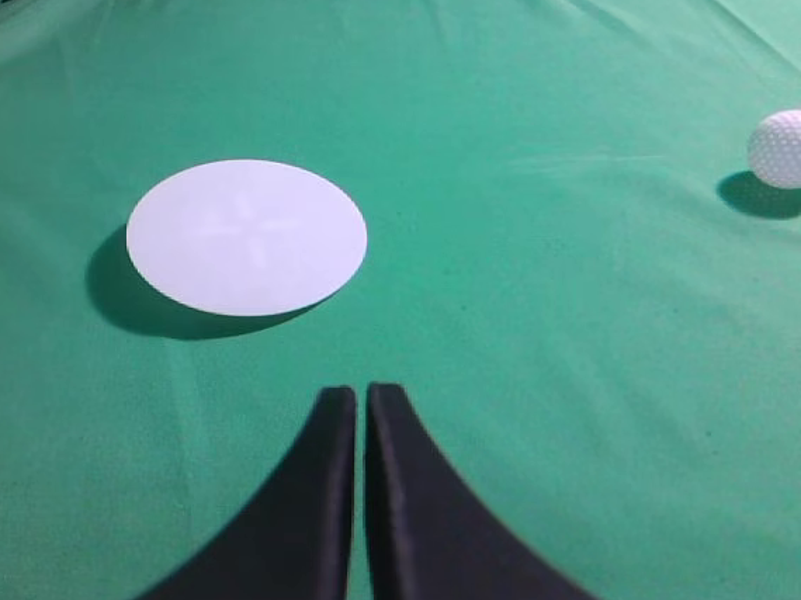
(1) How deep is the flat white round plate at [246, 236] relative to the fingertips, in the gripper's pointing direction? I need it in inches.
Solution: 8.7 in
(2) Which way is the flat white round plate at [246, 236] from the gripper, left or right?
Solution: left
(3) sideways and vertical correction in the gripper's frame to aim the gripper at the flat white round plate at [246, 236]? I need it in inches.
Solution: left: 2.2 in and down: 1.6 in
